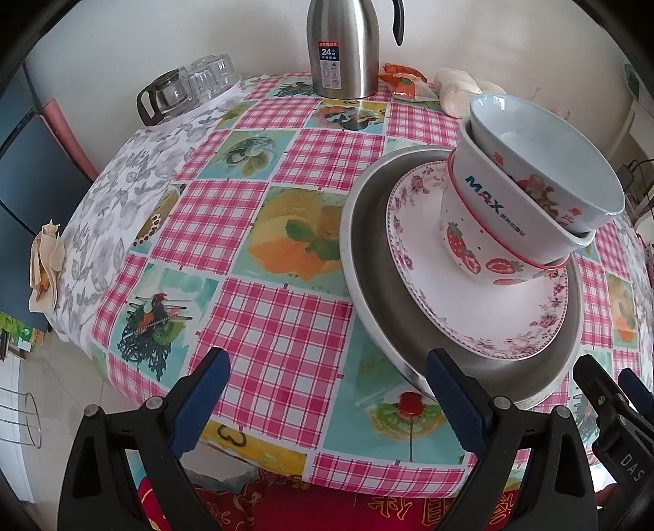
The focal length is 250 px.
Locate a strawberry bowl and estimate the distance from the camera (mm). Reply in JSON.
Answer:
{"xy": [474, 253], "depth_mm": 138}

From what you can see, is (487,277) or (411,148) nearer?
(487,277)

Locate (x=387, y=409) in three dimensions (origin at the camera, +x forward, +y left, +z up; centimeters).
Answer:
(16.5, -4.6, -9.6)

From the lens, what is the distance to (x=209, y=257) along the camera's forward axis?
238 mm

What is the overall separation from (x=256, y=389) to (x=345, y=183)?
226 mm

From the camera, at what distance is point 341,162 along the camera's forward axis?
0.28 meters

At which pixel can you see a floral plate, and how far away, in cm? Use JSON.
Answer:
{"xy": [511, 311], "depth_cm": 15.8}

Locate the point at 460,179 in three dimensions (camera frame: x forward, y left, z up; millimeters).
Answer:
(123, -79, 60)

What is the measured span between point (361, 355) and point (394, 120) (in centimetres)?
34.2

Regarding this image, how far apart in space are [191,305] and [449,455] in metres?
0.26

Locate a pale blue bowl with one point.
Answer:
[544, 151]

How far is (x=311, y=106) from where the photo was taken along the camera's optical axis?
0.35 m

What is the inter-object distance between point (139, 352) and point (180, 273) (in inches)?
3.74

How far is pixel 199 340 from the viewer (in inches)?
7.82

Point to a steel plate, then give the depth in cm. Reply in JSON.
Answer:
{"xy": [368, 286], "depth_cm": 14.8}

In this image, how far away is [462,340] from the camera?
0.437 ft

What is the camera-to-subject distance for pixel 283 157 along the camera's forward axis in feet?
0.97

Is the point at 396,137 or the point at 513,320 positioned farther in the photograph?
the point at 396,137

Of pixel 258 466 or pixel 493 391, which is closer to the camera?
pixel 493 391

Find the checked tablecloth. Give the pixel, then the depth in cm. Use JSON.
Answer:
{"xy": [229, 213], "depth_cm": 26.2}

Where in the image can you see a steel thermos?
[343, 45]

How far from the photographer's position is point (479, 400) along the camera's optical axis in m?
0.07

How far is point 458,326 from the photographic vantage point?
0.15 metres
